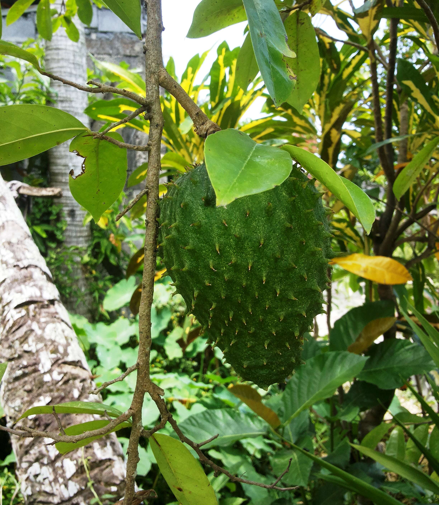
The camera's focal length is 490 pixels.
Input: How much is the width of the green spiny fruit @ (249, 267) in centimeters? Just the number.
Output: 13.4
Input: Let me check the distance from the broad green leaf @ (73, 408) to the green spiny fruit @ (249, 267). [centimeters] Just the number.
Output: 17.3
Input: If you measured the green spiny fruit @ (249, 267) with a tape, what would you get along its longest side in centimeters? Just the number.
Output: 19.1
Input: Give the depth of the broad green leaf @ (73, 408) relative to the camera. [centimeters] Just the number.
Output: 37.1
